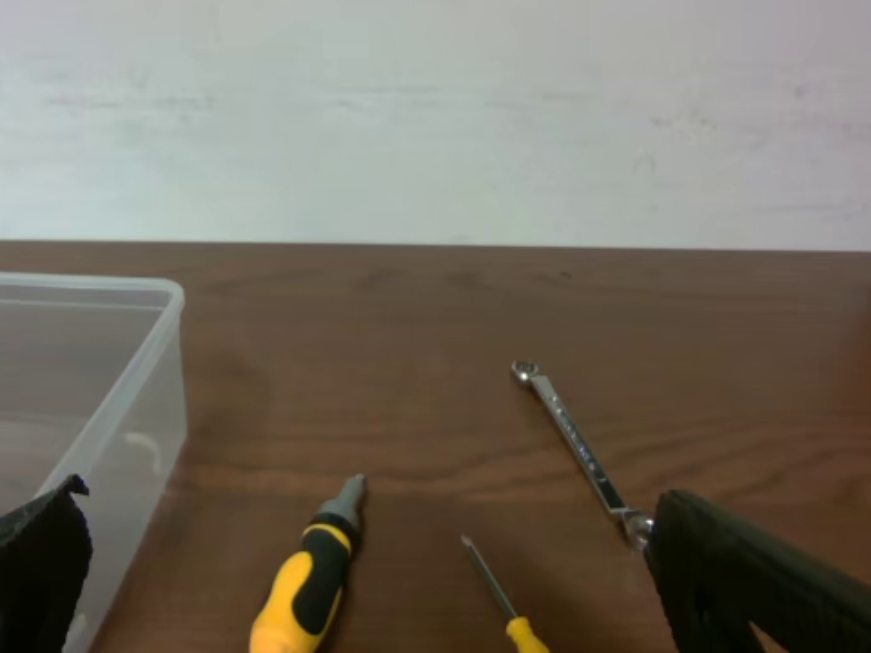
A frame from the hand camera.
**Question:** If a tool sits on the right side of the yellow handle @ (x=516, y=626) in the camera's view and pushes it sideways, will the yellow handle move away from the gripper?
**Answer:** No

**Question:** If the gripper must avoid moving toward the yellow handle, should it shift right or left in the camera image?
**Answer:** Left

